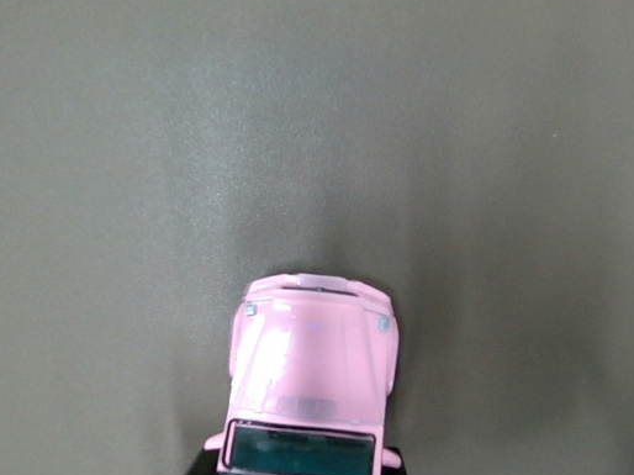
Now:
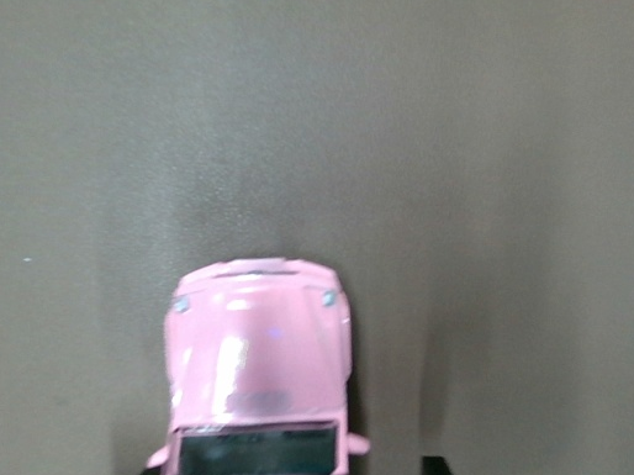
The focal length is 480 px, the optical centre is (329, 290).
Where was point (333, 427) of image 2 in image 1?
moved
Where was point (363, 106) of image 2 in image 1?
out of view
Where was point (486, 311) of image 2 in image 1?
out of view
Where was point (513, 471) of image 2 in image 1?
out of view
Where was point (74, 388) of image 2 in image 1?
out of view
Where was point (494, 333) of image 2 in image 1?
out of view
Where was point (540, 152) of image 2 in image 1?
out of view
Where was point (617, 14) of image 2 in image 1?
out of view
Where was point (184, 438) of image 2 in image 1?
moved
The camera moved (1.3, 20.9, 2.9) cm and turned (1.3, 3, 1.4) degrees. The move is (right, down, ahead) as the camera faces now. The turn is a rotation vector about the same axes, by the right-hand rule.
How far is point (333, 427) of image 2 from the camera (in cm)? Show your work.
Same point in image 1: it moved, so can't triangulate
Depth by eye ≈ 13.0 cm
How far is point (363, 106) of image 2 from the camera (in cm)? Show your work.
Same point in image 1: out of view, so can't triangulate
Depth by eye ≈ 15.0 cm
